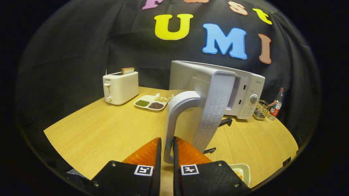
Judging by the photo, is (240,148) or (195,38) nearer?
(240,148)

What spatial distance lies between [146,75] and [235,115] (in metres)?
0.668

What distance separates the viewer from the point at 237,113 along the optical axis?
41.5 centimetres

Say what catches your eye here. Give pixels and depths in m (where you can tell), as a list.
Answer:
- white microwave (245,93): 0.363 m
- wire basket (260,110)
- white toaster (120,88): 0.429 m
- wooden table (101,131): 0.280 m
- small bottle (277,104)

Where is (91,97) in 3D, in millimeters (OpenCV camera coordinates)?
(-669, -7, 657)

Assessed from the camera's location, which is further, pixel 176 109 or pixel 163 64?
pixel 163 64

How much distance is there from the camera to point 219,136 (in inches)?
12.27

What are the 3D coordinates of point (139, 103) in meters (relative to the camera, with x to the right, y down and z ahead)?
(-0.171, 0.033, 0.492)

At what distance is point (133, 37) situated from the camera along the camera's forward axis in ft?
2.148

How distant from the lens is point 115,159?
193 millimetres

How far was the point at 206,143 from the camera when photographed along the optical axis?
0.134 m

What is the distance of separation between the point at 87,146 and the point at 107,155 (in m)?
0.082

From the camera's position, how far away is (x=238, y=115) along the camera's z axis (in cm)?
40.6

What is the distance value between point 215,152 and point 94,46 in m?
1.013

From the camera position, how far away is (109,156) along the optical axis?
0.634ft

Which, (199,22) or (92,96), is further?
(92,96)

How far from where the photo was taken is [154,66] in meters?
0.733

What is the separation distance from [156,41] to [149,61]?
18.2 cm
